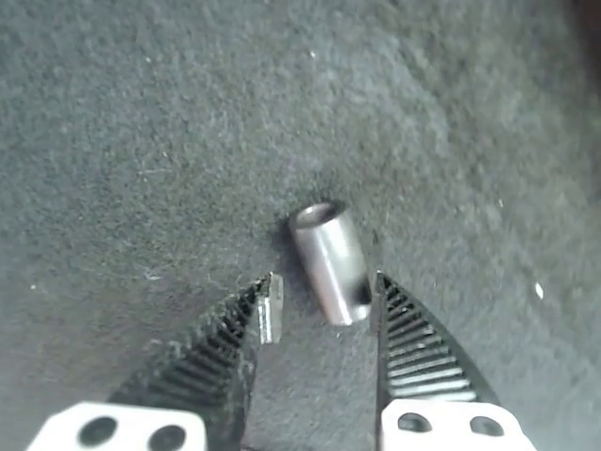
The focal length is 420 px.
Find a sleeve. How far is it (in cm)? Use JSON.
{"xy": [331, 262], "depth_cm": 11.9}
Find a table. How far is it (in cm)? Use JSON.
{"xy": [142, 113], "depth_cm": 12.0}
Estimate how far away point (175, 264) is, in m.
0.14
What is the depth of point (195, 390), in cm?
8.8
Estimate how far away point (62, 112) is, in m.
0.12
